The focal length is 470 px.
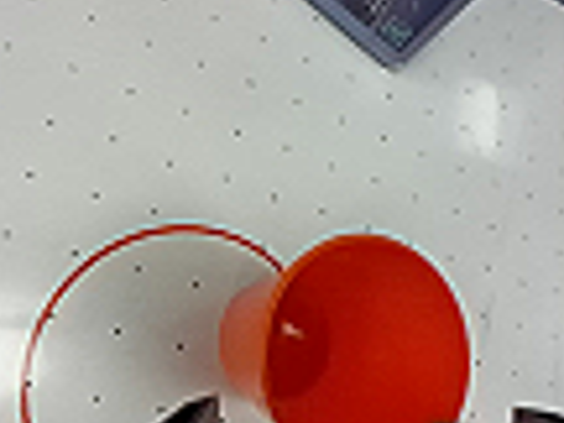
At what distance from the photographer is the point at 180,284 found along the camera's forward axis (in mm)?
209

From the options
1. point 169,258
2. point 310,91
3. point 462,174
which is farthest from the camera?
point 462,174

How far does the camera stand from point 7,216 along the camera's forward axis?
0.192 m

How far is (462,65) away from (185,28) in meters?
0.169

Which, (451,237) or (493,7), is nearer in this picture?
(451,237)

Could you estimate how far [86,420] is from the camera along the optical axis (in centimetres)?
18.6

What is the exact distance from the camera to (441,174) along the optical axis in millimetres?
269

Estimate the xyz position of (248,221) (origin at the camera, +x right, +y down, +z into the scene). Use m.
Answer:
(-0.016, 0.005, 0.226)

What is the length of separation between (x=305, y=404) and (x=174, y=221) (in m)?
0.099

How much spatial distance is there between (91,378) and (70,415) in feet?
0.049

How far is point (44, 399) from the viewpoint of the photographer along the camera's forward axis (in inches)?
7.21

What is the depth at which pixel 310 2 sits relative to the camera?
26.3cm

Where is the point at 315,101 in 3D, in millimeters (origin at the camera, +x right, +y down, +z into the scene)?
(18, -58, 252)

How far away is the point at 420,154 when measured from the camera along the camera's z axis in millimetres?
268

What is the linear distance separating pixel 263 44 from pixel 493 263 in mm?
177

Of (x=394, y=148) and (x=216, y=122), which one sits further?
(x=394, y=148)

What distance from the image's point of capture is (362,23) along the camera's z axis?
0.820 ft

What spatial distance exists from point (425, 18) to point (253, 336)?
0.175 m

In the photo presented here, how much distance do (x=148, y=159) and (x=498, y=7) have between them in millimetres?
251

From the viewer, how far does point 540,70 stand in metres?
0.314

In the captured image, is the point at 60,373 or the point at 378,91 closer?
the point at 60,373

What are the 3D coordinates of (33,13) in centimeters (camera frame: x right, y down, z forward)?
(-11.0, -8.8, 21.2)

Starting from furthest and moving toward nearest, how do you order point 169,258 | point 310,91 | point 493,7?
point 493,7 > point 310,91 > point 169,258
